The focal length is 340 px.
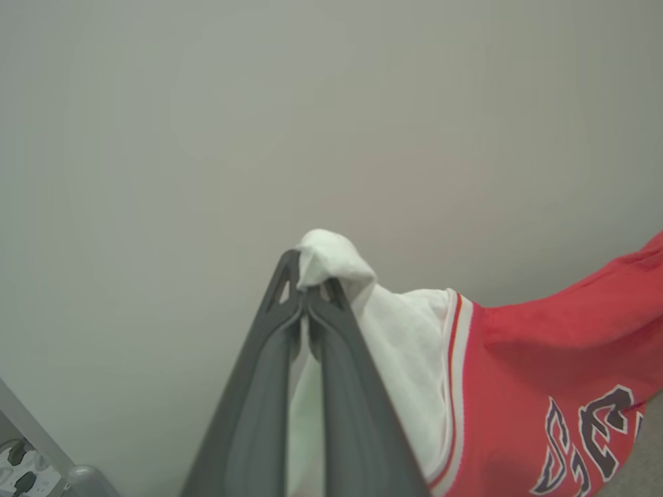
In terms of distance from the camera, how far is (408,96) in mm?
366

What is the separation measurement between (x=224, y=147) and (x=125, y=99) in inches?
3.93

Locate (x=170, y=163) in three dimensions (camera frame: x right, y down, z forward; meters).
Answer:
(-0.160, -0.086, 0.317)

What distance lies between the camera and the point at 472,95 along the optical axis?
0.387 meters

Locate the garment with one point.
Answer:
[540, 359]

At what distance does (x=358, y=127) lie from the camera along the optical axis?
1.187ft

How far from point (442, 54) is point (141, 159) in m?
0.330

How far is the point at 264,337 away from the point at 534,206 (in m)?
0.493

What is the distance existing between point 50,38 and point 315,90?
0.243 metres

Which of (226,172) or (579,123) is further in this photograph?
(579,123)

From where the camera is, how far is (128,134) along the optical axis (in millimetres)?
297

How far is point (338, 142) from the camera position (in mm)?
360

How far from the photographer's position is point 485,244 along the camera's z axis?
1.537ft

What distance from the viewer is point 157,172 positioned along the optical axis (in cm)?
31.7

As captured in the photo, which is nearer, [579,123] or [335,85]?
[335,85]

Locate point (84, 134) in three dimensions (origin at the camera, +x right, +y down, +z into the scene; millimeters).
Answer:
(-232, -108, 286)

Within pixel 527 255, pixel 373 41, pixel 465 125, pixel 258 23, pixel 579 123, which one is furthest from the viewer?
pixel 527 255

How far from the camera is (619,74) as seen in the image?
0.440 metres
